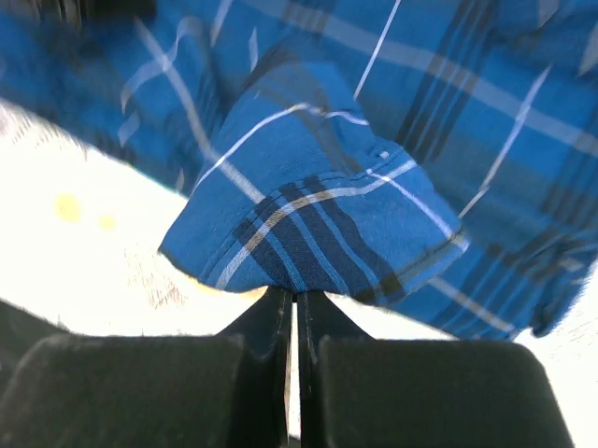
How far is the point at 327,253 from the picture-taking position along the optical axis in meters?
0.126

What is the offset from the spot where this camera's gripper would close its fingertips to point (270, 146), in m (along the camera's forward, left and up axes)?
(0.016, 0.012, 0.056)

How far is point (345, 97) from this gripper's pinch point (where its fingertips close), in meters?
0.088

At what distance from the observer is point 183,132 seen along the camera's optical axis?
29.1 cm

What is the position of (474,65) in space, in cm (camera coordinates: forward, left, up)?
(27.0, -13.0, 12.1)

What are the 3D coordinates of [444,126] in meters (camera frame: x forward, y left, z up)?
(0.275, -0.109, 0.077)

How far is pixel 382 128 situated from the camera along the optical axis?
0.938ft

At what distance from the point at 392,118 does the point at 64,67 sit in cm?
26.7

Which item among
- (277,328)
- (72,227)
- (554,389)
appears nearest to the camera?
(277,328)

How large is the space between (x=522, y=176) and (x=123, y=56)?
328 mm

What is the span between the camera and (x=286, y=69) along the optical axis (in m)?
0.176

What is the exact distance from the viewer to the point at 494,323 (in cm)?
25.0

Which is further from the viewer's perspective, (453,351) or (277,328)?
(277,328)

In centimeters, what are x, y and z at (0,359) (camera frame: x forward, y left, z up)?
(37.0, 30.5, -13.4)

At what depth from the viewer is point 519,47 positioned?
0.265 metres

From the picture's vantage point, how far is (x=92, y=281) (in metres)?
0.345

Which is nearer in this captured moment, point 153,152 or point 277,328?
point 277,328

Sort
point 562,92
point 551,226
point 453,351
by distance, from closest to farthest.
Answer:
point 453,351
point 551,226
point 562,92

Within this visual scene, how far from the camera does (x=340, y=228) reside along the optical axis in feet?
0.435

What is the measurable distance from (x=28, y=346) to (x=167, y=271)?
17.5 centimetres

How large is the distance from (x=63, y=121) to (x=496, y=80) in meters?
0.357

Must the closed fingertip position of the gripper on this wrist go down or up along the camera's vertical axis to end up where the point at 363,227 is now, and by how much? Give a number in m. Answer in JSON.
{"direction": "up", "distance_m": 0.019}

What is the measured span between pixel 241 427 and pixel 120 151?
0.323 m

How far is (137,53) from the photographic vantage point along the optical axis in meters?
0.293

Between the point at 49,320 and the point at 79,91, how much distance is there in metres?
0.222

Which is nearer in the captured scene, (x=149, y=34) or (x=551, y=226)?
(x=551, y=226)

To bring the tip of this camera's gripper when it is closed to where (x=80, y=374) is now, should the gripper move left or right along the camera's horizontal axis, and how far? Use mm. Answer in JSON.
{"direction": "left", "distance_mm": 18}
